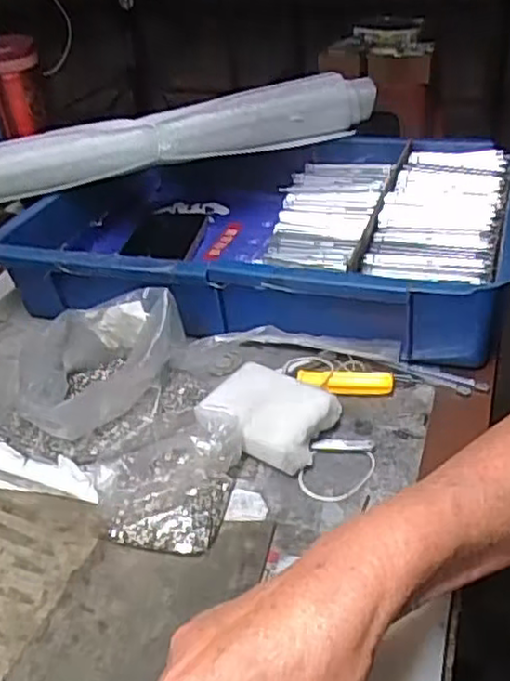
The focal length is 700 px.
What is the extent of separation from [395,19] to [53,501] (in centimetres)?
156.6

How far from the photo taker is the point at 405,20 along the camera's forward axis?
5.251ft

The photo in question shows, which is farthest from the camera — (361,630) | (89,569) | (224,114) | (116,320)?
(224,114)

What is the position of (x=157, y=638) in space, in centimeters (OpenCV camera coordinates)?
(-5.0, 15.3, 36.3)

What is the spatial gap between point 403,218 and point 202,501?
11.09 inches

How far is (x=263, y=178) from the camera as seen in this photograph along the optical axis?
71.5 cm

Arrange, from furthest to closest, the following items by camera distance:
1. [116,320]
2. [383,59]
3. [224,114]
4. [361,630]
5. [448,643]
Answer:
[383,59]
[224,114]
[116,320]
[448,643]
[361,630]

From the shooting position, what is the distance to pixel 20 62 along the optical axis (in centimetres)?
66.9

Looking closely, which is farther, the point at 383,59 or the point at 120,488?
the point at 383,59

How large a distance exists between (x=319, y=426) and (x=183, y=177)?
0.376 m

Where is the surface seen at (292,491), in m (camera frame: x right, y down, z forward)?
(0.023, 0.094, 0.434)

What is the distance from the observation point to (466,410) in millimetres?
469

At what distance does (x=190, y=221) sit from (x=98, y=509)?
380 mm

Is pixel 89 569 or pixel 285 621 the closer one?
pixel 285 621

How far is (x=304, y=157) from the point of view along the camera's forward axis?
0.689 meters

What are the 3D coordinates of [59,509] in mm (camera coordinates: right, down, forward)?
(-120, 105, 440)

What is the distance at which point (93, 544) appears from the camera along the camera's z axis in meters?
0.414

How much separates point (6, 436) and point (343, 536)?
0.300 meters

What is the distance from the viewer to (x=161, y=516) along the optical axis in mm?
415

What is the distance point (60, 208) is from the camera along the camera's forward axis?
65.0 centimetres

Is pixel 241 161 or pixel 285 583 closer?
pixel 285 583

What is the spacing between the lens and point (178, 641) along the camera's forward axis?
26.6 cm

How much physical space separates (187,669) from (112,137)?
0.506 m
